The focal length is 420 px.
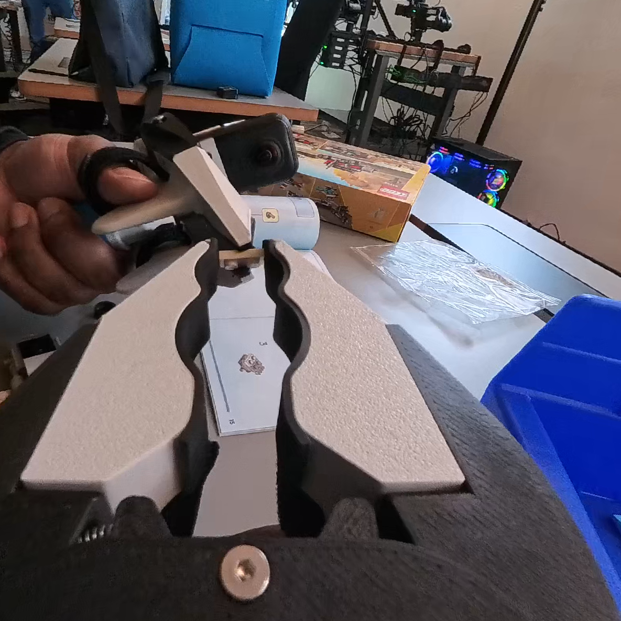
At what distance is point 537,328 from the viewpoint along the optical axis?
38.4 centimetres

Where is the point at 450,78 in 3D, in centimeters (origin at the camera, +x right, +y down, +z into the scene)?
(81.6, -142.6, 262.3)

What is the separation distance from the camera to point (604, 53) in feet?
8.106

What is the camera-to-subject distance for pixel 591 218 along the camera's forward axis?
264.0cm

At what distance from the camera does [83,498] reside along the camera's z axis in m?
0.059

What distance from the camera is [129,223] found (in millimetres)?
165

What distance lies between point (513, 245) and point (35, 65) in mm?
1212

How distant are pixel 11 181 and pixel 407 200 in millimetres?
356

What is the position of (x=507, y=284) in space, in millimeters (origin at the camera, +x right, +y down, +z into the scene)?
(177, -28, 427)

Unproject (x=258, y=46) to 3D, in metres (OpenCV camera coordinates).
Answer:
(-0.146, -0.711, 1.069)

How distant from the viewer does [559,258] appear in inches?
20.82

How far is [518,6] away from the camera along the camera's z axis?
2826mm

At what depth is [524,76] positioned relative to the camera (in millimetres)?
2850

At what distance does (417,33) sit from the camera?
261.2cm
